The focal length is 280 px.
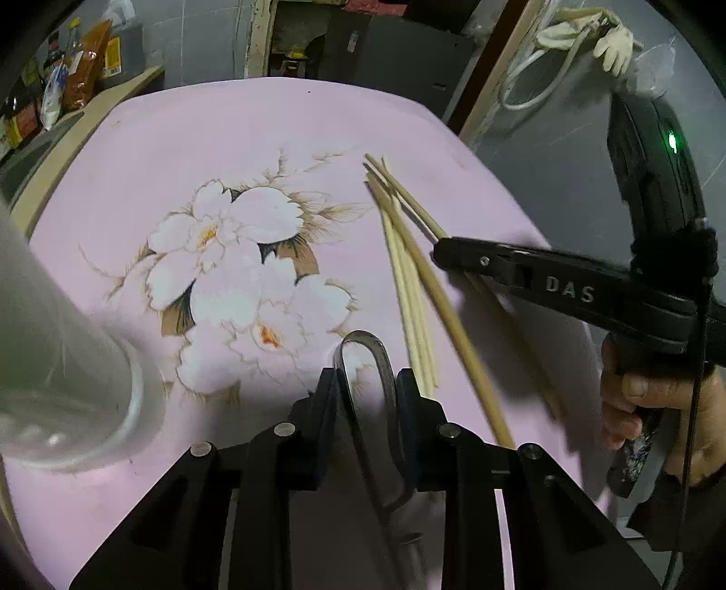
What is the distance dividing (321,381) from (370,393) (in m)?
0.03

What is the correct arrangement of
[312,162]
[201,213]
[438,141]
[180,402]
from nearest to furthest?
[180,402] → [201,213] → [312,162] → [438,141]

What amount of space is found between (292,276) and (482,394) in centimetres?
12.0

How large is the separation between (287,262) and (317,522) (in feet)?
0.42

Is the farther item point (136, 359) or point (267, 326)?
point (267, 326)

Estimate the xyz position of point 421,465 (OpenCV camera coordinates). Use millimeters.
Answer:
(16, 44, 67)

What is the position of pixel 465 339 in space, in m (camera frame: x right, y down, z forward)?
(0.056, 0.019, 0.148)

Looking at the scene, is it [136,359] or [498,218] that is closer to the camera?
[136,359]

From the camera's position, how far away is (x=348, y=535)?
90 millimetres

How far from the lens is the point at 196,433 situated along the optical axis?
0.10m

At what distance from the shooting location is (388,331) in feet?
0.47

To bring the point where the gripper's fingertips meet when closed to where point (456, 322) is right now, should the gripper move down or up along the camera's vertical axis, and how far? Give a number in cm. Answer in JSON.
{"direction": "up", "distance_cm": 2.5}

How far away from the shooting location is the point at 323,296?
14.3cm

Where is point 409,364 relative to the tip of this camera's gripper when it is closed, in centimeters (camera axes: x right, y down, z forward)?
(2.3, -0.5, 0.7)

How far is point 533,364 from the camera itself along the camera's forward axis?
0.15 meters

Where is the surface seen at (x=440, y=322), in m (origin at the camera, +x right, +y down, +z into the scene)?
(0.043, 0.009, 0.153)

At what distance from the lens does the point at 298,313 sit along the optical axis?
0.438 feet

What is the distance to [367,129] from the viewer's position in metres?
0.24

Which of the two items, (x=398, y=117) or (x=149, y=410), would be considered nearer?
(x=149, y=410)

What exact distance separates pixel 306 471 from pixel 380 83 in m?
1.19

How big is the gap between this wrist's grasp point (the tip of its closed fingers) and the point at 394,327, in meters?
0.03

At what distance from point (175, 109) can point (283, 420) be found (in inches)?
13.16

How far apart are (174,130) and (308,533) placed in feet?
1.05

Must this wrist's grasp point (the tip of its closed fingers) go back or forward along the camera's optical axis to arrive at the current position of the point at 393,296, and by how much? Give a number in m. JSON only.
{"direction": "forward", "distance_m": 0.023}

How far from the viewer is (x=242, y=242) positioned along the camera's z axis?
143mm

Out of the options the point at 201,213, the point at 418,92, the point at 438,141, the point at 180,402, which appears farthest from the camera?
the point at 418,92

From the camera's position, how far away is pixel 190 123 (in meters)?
0.19
